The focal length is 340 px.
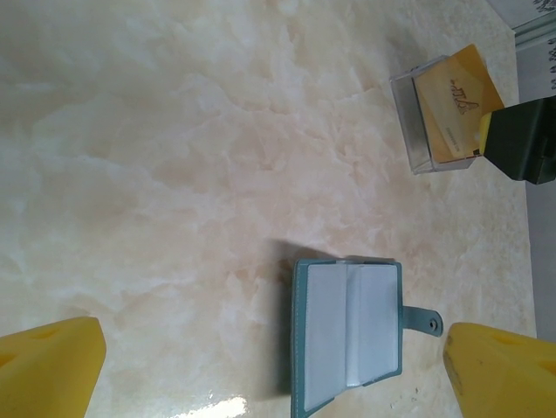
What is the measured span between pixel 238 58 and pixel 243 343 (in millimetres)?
190

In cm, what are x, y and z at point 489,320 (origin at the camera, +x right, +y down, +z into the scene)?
(29.7, 15.7, 48.2)

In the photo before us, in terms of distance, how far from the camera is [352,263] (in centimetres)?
28.8

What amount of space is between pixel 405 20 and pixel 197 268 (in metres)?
0.370

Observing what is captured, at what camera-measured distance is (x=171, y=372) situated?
0.614ft

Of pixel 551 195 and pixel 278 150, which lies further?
pixel 551 195

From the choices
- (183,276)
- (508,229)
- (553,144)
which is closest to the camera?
(183,276)

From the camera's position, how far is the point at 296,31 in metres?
0.274

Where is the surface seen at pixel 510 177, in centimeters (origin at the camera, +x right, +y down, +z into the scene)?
(18.0, -2.5, 26.7)

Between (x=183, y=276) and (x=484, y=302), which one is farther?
(x=484, y=302)

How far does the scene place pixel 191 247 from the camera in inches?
7.95

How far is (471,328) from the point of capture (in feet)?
0.279

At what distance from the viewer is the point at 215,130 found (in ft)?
0.717

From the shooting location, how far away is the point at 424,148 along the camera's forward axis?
15.25 inches

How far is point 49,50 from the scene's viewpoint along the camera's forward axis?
0.162 m

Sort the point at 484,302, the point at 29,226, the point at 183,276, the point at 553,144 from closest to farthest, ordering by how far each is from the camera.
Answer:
the point at 29,226
the point at 183,276
the point at 553,144
the point at 484,302

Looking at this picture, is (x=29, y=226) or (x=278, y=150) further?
(x=278, y=150)

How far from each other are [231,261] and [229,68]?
0.128m

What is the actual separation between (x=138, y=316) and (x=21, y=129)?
4.15 inches

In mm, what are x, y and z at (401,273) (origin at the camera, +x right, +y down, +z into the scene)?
(118, 62, 332)

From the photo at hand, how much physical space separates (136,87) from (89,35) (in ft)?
0.106

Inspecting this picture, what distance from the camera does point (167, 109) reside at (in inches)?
7.82

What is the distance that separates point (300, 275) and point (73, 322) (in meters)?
0.160
